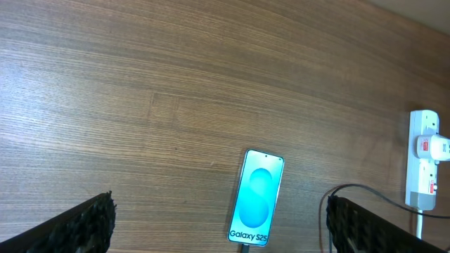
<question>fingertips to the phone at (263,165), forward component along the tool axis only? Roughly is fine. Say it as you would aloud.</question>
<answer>Twenty-four centimetres</answer>
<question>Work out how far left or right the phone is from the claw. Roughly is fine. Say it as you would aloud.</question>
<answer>Right: six centimetres</answer>
